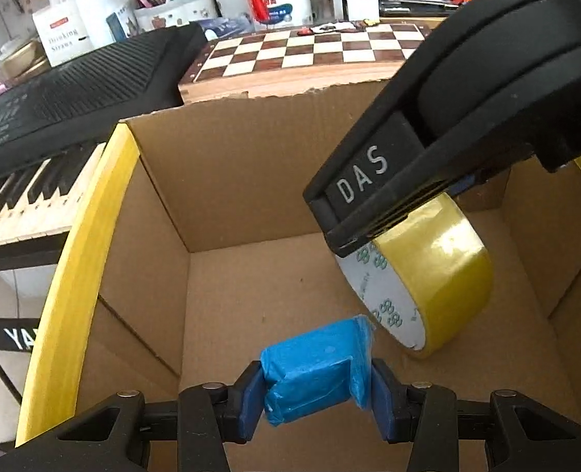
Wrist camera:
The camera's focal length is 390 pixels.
The depth of pixel (465, 466) is 151 millimetres.
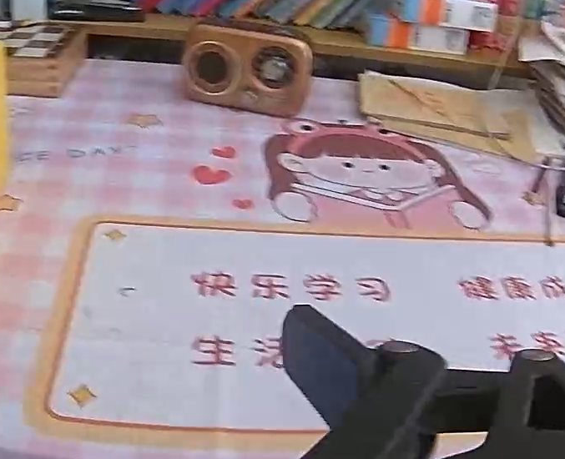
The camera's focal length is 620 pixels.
The depth of pixel (100, 191) is 486 millimetres.
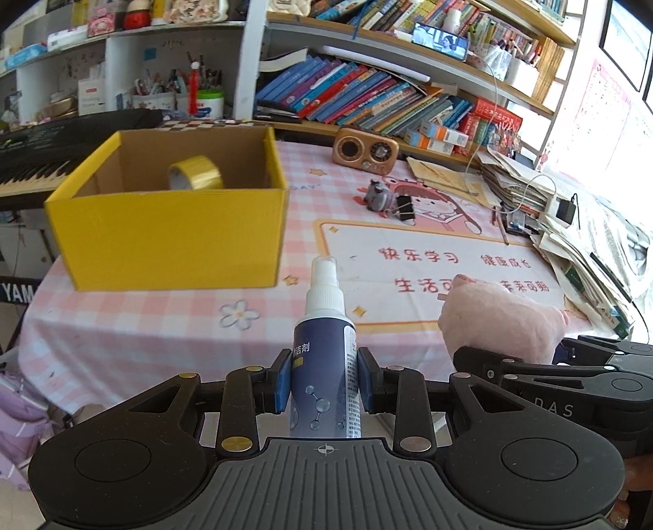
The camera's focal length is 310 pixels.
The depth of pixel (177, 272) is 279 millimetres.
